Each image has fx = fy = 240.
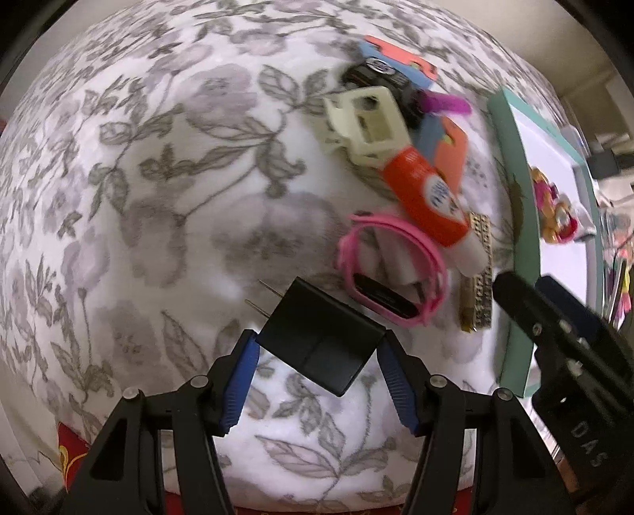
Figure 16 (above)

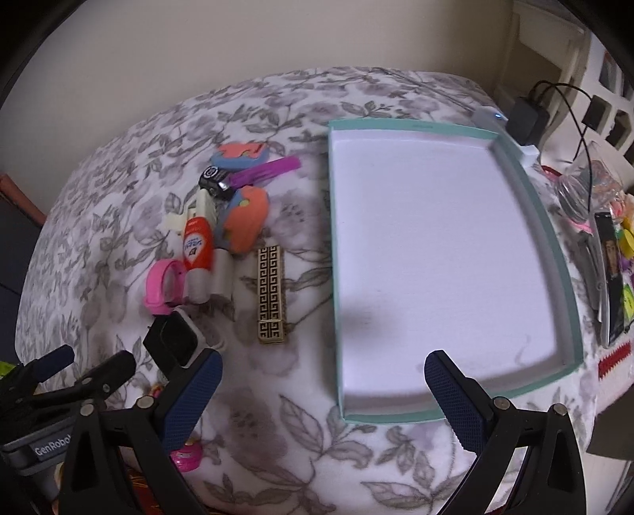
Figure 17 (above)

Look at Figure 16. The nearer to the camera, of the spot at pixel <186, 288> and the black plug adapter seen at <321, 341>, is the black plug adapter seen at <321, 341>.
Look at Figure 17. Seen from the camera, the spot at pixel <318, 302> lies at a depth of 19.5 centimetres.
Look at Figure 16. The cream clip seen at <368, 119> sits 12.5 centimetres from the camera.
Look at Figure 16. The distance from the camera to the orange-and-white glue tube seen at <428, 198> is 10.0 centimetres.
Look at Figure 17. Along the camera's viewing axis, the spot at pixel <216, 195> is 26.0 centimetres out.
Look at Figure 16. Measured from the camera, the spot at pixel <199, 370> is 12.8 centimetres away.
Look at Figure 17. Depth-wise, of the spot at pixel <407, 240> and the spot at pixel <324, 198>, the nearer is the spot at pixel <407, 240>.
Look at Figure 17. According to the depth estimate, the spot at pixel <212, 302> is 20.7 centimetres from the camera.
